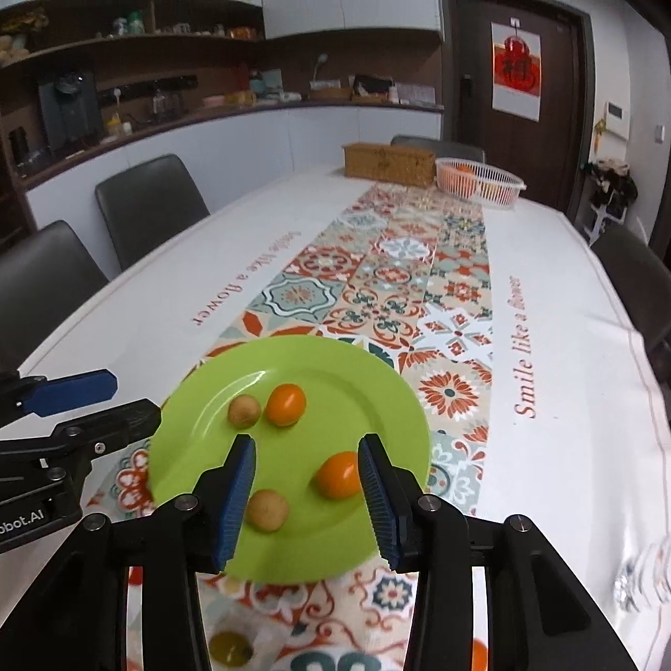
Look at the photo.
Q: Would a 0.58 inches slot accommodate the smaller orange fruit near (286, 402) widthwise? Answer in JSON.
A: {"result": false}
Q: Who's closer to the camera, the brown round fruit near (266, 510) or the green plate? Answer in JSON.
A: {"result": "brown round fruit"}
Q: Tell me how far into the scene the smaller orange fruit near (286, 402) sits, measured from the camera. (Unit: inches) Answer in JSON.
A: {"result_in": 9.6}
